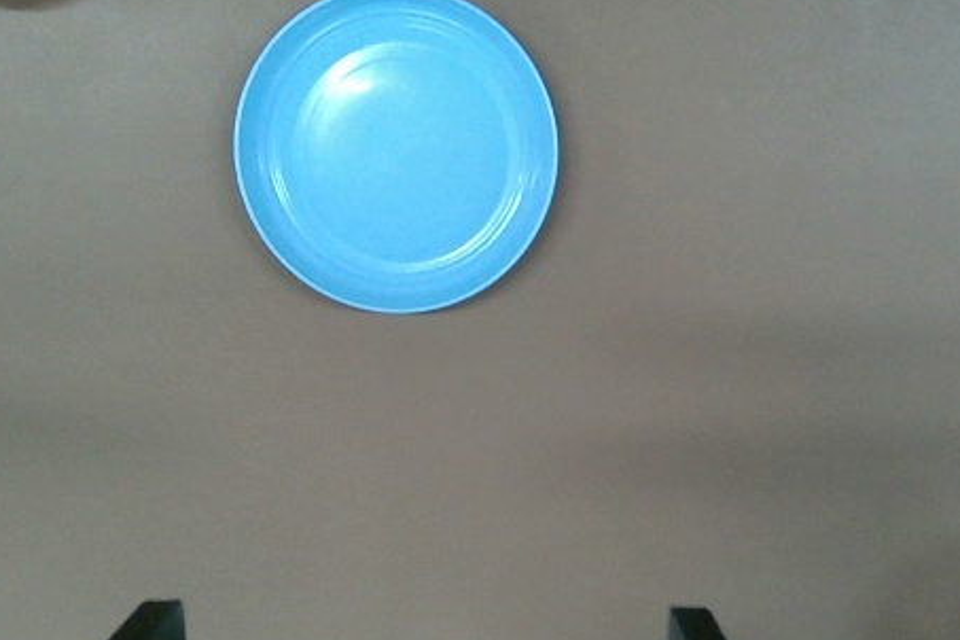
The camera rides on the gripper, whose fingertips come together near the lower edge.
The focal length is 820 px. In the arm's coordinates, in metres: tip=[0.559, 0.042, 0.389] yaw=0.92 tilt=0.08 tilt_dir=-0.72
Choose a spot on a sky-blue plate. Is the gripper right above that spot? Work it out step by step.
Sky-blue plate: at (399, 147)
Going straight down, the gripper lands at: (469, 303)
Gap right in the image ≈ -0.044 m
Gap up in the image ≈ 0.102 m
Image right, in the arm's axes = (cos(yaw), sin(yaw)) = (cos(0.92), sin(0.92)) = (0.606, 0.796)
Image up, in the arm's axes = (-sin(yaw), cos(yaw)) = (-0.796, 0.606)
Move = gap right × image right + gap up × image up = -0.044 × (0.606, 0.796) + 0.102 × (-0.796, 0.606) = (-0.108, 0.027) m
New position = tip + move = (0.559, 0.042) + (-0.108, 0.027) = (0.451, 0.069) m
Length of the move = √((-0.108)² + 0.027²) = 0.111 m
Lined up (within 0.02 m)? 0.111 ≥ 0.02, so no
